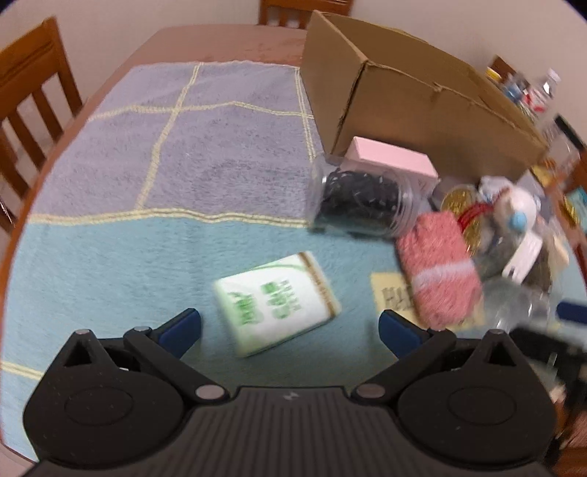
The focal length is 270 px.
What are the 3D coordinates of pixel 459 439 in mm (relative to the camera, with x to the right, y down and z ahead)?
(34, 39, 37)

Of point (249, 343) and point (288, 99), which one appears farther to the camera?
point (288, 99)

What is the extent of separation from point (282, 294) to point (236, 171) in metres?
0.12

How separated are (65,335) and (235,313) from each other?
12.3 cm

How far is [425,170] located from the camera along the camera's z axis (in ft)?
0.70

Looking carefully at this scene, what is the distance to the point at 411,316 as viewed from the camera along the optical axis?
7.21 inches

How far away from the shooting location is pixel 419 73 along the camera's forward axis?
348mm

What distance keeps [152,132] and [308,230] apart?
18.7cm

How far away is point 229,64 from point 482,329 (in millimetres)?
457

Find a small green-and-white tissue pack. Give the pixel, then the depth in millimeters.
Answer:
[276,302], 149 millimeters

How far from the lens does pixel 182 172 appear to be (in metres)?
0.21

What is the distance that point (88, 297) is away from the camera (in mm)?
146

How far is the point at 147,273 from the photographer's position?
16.4 cm

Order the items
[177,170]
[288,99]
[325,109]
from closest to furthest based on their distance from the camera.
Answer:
[177,170] < [325,109] < [288,99]

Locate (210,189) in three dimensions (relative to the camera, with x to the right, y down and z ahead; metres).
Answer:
(-0.063, -0.046, 0.208)

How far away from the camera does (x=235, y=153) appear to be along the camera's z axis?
0.23 metres

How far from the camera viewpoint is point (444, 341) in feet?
0.27

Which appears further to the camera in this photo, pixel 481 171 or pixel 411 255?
pixel 481 171
